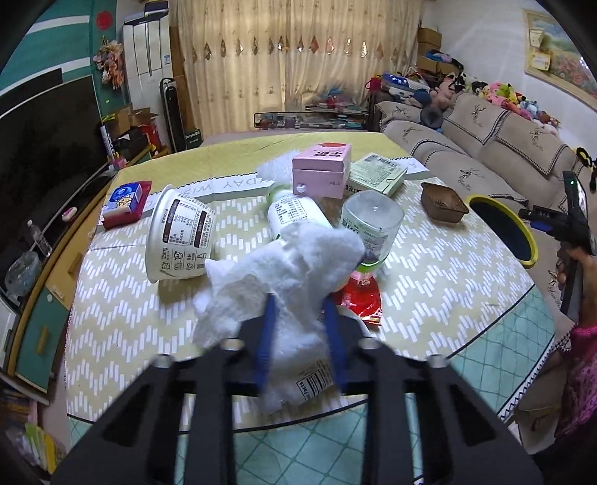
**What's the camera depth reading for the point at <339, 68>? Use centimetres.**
218.9

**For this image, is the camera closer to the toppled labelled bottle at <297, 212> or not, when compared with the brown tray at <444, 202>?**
Yes

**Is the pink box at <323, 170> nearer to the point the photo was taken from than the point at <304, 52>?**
Yes

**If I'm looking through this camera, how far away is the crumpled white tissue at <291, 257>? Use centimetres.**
12.5

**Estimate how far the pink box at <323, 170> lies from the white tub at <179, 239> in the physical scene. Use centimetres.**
14.7

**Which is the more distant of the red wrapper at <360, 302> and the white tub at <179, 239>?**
red wrapper

